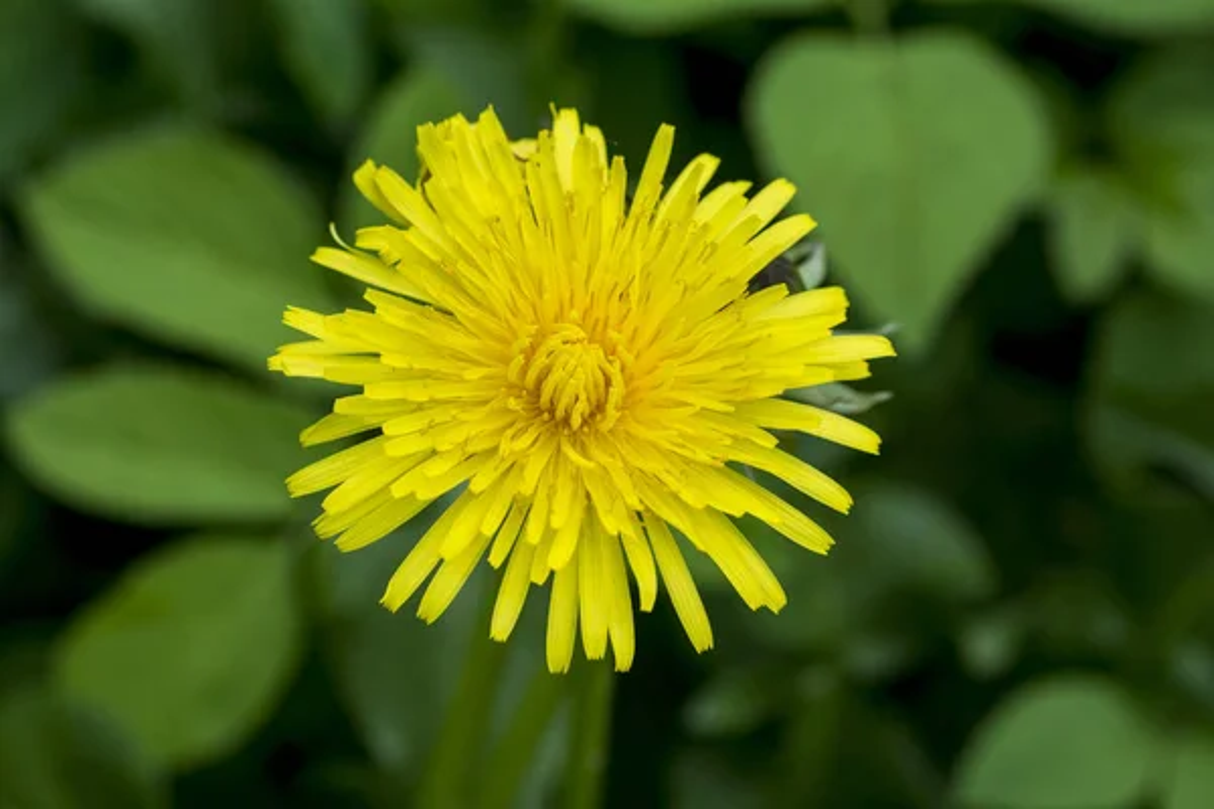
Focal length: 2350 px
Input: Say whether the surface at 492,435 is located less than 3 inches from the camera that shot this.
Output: No.
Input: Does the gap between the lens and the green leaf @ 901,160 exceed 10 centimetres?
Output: Yes.
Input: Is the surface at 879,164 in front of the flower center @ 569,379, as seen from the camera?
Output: No.
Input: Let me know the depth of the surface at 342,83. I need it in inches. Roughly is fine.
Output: 8 inches, roughly.
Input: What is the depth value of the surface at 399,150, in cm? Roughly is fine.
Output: Maybe 19 centimetres.
